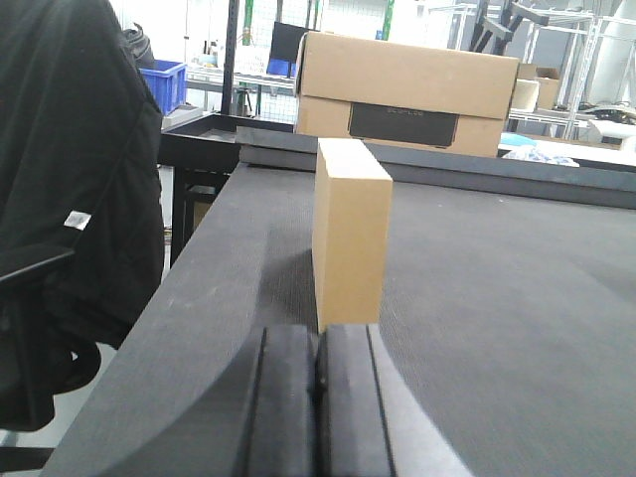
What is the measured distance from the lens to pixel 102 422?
29.4 centimetres

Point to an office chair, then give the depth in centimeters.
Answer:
(35, 266), 79.6 centimeters

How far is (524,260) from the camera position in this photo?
668mm

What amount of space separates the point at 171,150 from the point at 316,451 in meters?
1.140

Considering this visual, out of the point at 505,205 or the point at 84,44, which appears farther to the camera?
the point at 505,205

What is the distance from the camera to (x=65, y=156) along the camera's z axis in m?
0.869

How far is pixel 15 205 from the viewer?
85.6cm

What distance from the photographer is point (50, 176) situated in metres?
0.864

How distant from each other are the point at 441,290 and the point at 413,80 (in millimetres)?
593

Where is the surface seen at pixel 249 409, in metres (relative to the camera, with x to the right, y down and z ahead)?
(-0.009, 0.032, 0.080)

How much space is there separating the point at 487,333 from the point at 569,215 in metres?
0.631

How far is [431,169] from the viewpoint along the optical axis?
104.4 cm

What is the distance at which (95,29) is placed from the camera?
856mm

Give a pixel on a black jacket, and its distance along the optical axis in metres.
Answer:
(80, 179), 0.885 metres

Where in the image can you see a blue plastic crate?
[164,80]

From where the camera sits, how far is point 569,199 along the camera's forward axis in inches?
42.28

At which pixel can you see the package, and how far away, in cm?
(348, 239), 35.1 cm

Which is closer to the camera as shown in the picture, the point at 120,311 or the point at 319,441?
the point at 319,441

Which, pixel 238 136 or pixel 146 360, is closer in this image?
pixel 146 360

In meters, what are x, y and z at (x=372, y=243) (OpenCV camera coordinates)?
(0.048, 0.020, 0.351)

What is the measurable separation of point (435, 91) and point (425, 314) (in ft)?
2.170
